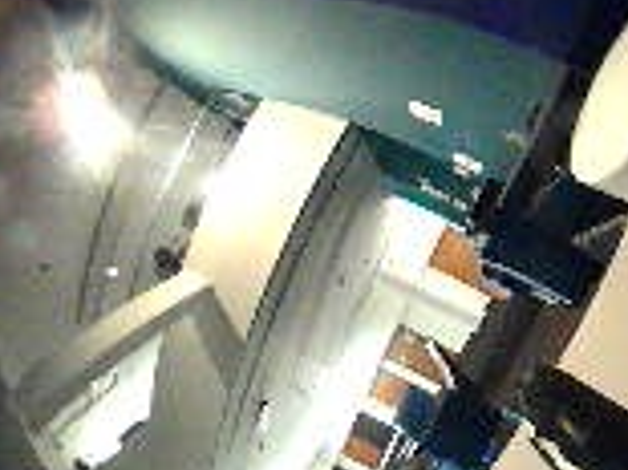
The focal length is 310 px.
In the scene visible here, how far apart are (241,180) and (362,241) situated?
2281 millimetres

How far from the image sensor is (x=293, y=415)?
206.64 inches

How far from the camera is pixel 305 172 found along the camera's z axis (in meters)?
4.226

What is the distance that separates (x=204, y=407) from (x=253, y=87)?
426.3 cm

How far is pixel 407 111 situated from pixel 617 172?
3.175m

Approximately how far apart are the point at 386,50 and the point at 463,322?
4.788 metres

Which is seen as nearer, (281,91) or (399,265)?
(281,91)

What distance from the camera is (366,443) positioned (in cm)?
510.2

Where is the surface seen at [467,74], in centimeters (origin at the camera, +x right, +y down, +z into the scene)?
(93.2, -116.3, 188.5)

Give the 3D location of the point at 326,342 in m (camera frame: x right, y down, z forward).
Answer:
(0.152, 1.945, 5.559)

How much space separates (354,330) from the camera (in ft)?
19.576

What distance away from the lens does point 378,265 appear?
20.386ft

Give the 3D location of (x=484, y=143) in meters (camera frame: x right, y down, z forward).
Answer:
(1.456, -0.915, 2.544)

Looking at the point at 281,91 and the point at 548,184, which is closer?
the point at 548,184

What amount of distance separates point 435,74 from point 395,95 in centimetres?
63.4

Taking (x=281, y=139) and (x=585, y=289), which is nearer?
(x=585, y=289)

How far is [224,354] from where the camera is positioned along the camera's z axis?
12.969 ft

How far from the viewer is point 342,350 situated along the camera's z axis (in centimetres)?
597.7

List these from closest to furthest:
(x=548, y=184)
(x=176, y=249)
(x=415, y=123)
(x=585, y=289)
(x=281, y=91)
(x=548, y=184), (x=585, y=289), (x=415, y=123), (x=281, y=91), (x=176, y=249)

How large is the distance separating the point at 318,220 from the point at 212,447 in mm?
3447

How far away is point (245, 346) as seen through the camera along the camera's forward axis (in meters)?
3.906

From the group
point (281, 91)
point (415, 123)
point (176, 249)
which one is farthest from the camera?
point (176, 249)

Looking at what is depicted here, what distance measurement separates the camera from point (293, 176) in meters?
4.288
